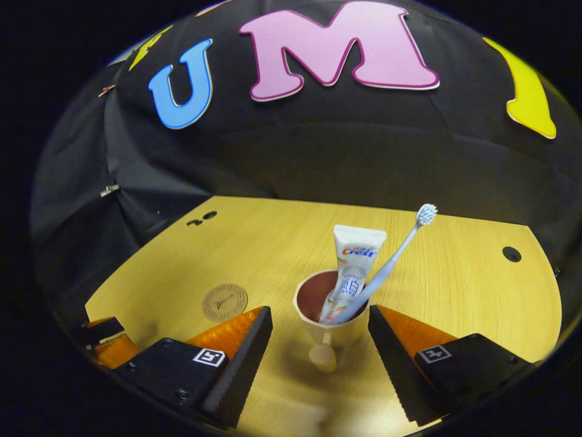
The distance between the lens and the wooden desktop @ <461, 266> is 227 mm.
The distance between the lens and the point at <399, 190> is 375 mm.
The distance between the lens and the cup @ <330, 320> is 147 mm.
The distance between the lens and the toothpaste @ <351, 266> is 158 mm.
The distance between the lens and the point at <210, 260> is 402 mm.
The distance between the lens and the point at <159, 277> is 374 mm.
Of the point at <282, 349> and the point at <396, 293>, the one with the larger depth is the point at <396, 293>.
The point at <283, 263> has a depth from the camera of 351 mm.
